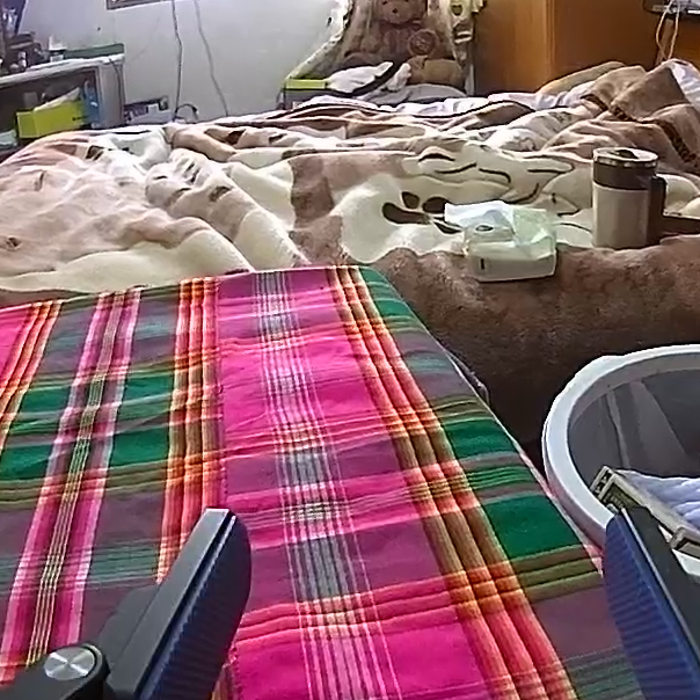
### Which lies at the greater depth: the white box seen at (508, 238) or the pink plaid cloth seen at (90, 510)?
the white box

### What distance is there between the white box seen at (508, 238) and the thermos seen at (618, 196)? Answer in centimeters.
18.2 cm

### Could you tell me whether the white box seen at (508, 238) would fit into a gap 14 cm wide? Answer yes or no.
yes

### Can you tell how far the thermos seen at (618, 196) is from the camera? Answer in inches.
34.0 in

